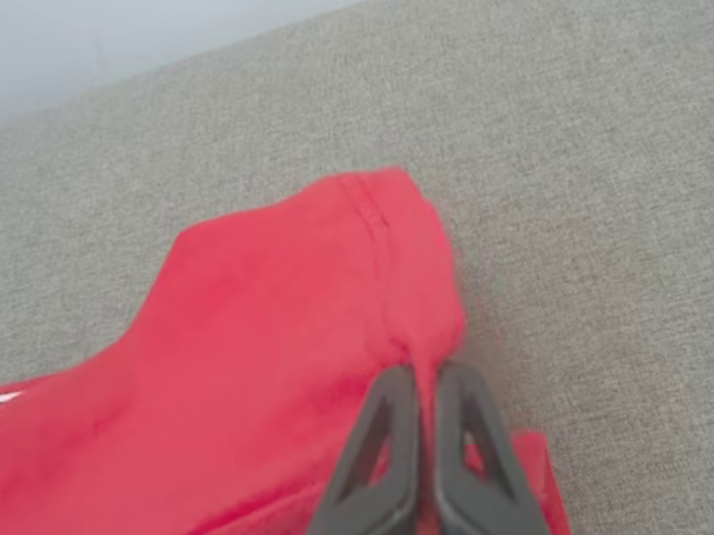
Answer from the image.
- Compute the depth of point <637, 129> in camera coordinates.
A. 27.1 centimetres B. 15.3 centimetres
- A
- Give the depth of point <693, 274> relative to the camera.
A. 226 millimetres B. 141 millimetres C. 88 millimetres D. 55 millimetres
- A
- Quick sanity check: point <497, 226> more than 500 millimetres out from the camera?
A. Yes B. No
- B
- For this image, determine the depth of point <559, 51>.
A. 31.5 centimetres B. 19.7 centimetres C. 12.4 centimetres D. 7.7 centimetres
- A
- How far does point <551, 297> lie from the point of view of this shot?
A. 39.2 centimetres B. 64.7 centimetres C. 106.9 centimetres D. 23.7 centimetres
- D
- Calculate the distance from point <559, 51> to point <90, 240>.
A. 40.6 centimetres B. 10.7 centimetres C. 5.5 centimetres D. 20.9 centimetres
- D
